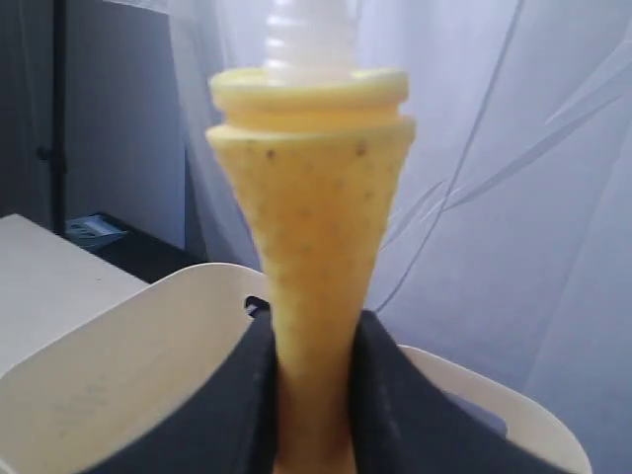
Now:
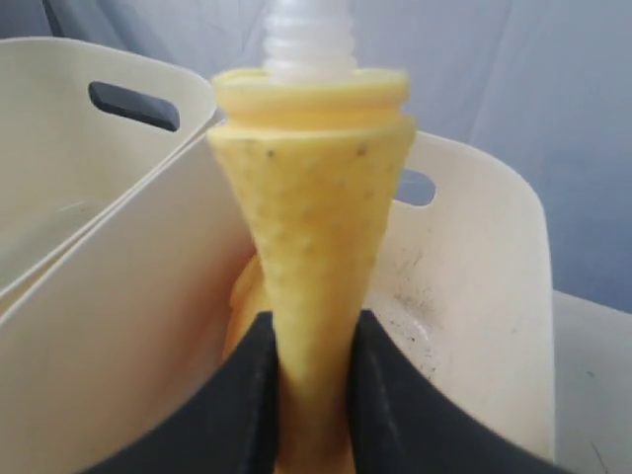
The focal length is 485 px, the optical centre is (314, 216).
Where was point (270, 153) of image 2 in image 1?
moved
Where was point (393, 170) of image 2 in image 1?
moved
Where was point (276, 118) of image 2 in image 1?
moved
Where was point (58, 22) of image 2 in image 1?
[194, 201]
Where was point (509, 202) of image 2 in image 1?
[570, 459]
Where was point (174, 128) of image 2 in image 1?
hidden
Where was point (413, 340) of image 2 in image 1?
out of view
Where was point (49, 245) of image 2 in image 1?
hidden
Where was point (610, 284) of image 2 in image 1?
out of view
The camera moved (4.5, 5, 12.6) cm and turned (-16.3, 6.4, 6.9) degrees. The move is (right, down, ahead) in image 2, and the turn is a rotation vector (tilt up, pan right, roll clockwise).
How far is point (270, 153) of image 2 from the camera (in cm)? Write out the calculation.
In image 1: it moved, so can't triangulate
Depth ~ 7.6 cm
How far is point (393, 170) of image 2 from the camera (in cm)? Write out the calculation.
In image 1: it moved, so can't triangulate
Depth ~ 8.3 cm
